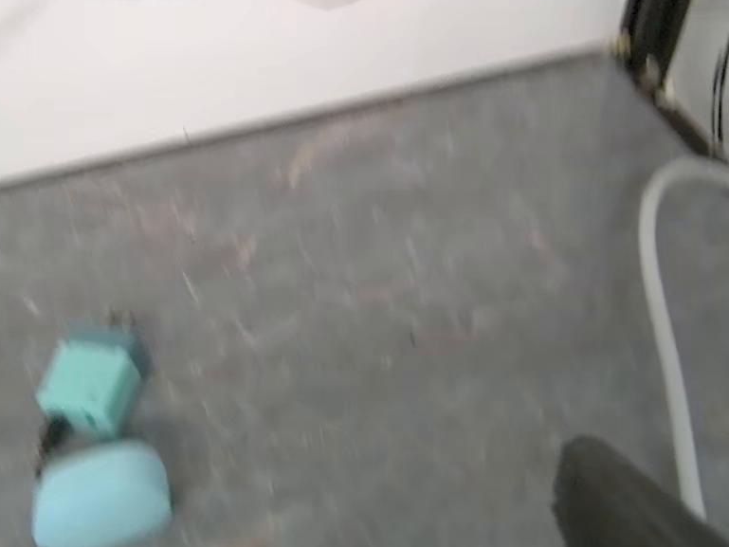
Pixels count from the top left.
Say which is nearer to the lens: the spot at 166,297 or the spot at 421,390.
spot at 421,390

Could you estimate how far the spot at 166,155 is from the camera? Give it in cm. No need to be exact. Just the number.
48

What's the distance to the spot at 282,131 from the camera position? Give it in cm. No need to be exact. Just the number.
49

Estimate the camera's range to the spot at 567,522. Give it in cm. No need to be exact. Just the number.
10

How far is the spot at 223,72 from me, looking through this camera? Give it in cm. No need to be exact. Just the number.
46

